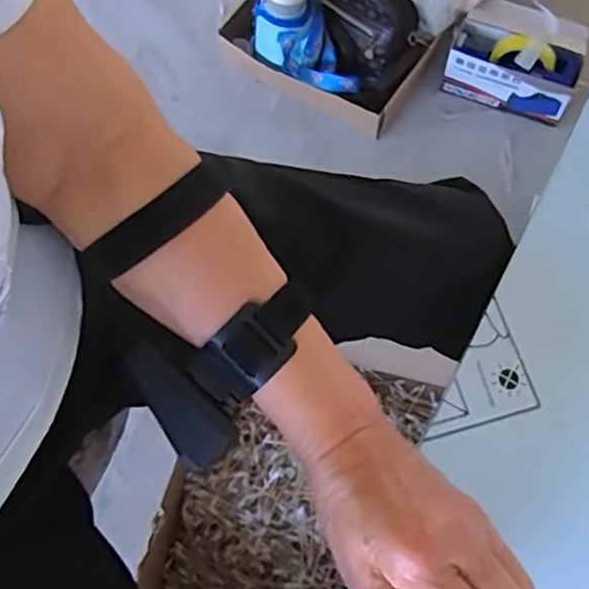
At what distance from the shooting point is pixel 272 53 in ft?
3.34

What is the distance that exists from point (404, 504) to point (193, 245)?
0.16 m

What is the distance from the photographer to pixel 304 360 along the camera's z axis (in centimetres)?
33.6

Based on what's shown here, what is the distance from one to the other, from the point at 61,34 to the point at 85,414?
0.27 metres

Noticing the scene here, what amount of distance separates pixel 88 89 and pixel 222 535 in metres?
0.61

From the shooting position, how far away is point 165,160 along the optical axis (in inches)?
12.73

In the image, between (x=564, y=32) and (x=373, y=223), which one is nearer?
(x=373, y=223)

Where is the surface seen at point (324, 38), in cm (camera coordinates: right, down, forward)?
(5.1, -42.0, 103.0)

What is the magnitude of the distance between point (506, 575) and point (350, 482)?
0.08 m

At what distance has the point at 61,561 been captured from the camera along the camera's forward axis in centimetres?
40.1

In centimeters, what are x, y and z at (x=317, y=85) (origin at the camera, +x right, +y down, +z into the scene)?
(3.8, -33.5, 101.4)

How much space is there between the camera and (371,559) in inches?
12.15

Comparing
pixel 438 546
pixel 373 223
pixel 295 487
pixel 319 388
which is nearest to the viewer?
pixel 438 546

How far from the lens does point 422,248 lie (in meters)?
0.46

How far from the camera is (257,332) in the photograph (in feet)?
1.08

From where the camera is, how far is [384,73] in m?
1.02

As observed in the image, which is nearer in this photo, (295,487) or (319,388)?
(319,388)

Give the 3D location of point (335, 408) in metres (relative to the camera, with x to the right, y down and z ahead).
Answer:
(0.022, 0.057, 0.339)

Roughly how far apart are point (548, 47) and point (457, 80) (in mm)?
155

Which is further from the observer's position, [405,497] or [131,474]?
[131,474]

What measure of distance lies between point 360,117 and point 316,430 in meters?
0.79

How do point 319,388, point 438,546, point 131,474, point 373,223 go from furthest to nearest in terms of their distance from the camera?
point 131,474 > point 373,223 > point 319,388 > point 438,546

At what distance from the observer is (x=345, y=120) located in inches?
42.14
